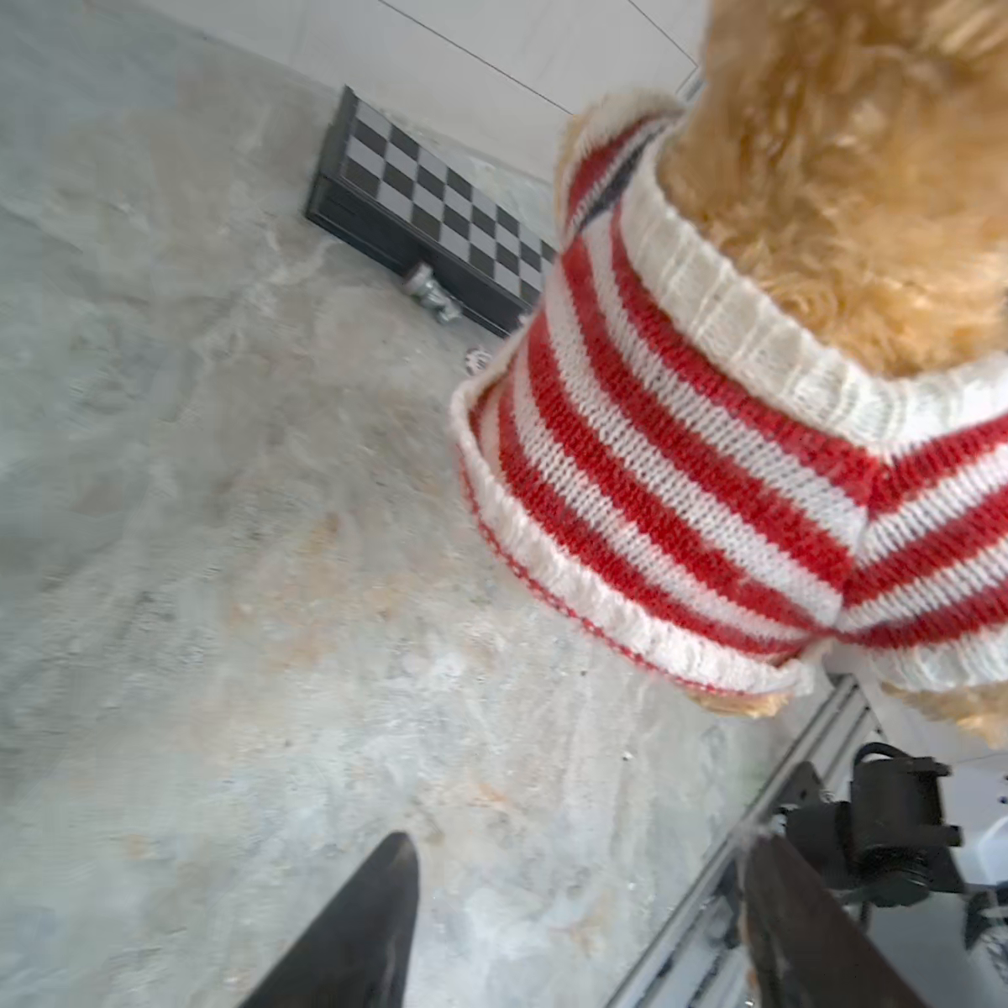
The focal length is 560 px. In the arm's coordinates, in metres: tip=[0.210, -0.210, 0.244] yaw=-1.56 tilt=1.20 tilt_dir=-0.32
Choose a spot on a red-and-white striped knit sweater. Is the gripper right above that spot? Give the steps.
Red-and-white striped knit sweater: pixel (749, 501)
Where the gripper would land: (214, 931)
Gap right in the image ≈ 0.019 m
Gap up in the image ≈ 0.060 m
Image right, in the arm's axes = (cos(yaw), sin(yaw)) = (cos(-1.56), sin(-1.56)) = (0.011, -1.000)
Image up, in the arm's axes = (-sin(yaw), cos(yaw)) = (1.000, 0.011)
Move = gap right * image right + gap up * image up = 0.019 * (0.011, -1.000) + 0.060 * (1.000, 0.011) = (0.060, -0.018) m
Target = tip + move = (0.210, -0.210) + (0.060, -0.018) = (0.270, -0.228) m
Length of the move = sqrt(0.060^2 + (-0.018)^2) = 0.063 m
Lined up (within 0.02 m)? 0.063 >= 0.02, so no
